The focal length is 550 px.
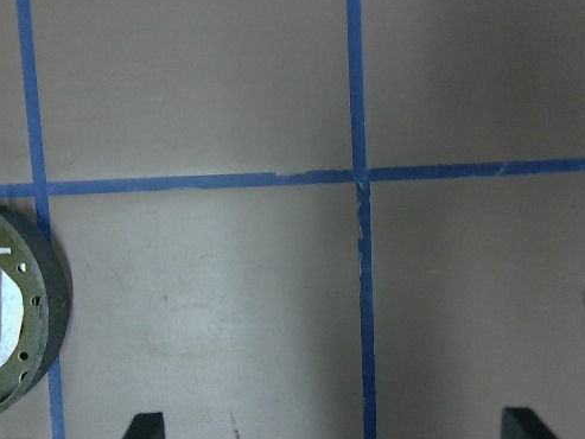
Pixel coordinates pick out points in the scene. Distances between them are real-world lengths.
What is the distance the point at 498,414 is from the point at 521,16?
0.299 metres

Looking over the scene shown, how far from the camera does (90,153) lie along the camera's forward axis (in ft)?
1.339

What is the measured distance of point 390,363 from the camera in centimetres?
42.1

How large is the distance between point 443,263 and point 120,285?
244mm

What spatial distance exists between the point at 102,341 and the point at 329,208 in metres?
0.201

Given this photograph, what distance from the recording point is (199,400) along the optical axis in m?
0.423

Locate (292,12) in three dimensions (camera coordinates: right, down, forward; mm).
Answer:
(0, -150, 400)

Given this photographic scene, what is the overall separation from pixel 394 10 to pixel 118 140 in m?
0.223

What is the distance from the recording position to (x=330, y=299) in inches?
16.41

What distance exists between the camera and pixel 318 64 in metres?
0.403

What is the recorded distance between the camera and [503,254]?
0.414m

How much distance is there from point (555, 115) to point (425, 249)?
5.37 inches

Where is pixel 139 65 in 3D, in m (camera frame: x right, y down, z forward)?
(-0.112, -0.113, 0.403)

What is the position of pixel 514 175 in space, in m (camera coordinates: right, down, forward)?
(0.164, -0.033, 0.410)

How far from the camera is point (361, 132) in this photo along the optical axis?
1.335 ft

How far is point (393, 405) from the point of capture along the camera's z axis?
0.423 m

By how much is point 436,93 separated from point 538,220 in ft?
0.399

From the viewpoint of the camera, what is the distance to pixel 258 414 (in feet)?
1.390
